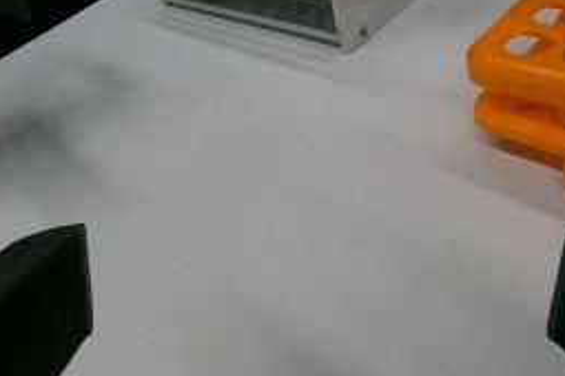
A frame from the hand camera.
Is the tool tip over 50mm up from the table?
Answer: yes
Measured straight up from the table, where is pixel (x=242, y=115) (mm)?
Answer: about 0mm
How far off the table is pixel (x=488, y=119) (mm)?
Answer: about 20mm
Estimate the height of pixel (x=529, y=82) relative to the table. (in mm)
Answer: about 45mm
